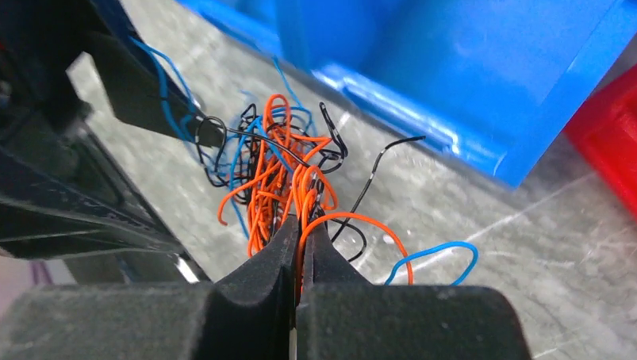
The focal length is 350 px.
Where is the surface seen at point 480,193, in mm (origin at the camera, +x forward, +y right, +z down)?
(224, 106, 9)

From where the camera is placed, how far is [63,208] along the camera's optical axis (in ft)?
0.484

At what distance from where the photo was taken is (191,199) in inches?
13.01

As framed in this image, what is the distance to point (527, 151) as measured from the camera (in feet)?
0.488

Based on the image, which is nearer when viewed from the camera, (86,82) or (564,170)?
(564,170)

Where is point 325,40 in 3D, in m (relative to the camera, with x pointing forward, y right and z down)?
(0.218, 0.004, -0.089)

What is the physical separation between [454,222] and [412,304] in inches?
8.43

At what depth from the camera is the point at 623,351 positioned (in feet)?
0.606

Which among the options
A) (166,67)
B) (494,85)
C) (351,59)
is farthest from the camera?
(166,67)

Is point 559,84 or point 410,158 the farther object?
point 410,158

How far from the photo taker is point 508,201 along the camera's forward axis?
21.7cm

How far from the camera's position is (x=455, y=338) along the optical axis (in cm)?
3.0

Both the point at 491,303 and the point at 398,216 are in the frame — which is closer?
the point at 491,303

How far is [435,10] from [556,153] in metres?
0.129

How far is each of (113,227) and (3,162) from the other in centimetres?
5.1

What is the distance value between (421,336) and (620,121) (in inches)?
7.55

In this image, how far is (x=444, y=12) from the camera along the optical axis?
24.7cm

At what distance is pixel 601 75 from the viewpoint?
0.369 feet

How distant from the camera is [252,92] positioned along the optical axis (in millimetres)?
314

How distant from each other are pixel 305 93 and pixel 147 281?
0.241 meters

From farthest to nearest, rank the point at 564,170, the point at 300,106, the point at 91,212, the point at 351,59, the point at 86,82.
1. the point at 86,82
2. the point at 300,106
3. the point at 351,59
4. the point at 564,170
5. the point at 91,212

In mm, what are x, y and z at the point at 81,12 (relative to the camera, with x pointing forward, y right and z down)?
(172, -120, -85)

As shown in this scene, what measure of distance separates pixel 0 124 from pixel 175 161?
18.8 centimetres
